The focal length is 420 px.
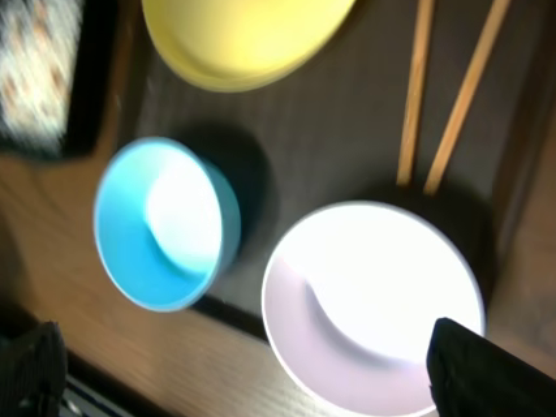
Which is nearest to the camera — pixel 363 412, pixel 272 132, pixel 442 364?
pixel 442 364

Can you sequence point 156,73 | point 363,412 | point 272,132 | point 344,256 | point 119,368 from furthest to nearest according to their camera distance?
point 119,368
point 156,73
point 272,132
point 344,256
point 363,412

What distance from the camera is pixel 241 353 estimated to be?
1.065ft

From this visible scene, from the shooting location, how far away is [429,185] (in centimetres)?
26.4

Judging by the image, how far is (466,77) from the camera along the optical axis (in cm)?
25.4

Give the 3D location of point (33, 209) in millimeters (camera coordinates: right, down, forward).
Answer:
(-257, 1, 421)

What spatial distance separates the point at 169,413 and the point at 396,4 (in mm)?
357

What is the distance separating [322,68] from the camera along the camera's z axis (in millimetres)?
290

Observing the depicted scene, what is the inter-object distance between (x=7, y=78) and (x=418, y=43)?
0.41 meters

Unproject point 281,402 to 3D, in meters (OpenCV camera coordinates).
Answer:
(0.002, 0.142, 0.313)

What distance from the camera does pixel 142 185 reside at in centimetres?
33.6

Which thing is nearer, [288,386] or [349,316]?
[349,316]

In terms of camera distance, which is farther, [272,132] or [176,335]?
[176,335]

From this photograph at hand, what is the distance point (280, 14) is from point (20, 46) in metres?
0.30

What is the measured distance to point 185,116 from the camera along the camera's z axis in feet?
1.10

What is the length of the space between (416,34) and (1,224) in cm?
45.0

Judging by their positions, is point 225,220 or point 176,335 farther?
point 176,335

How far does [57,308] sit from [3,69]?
0.27m

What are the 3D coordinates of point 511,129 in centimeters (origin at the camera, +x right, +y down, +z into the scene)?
(13.0, -4.4, 24.9)

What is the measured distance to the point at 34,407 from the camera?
3.41 inches

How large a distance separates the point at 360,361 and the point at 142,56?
0.29 meters

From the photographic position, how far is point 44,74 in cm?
40.2

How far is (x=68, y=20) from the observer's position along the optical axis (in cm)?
38.8
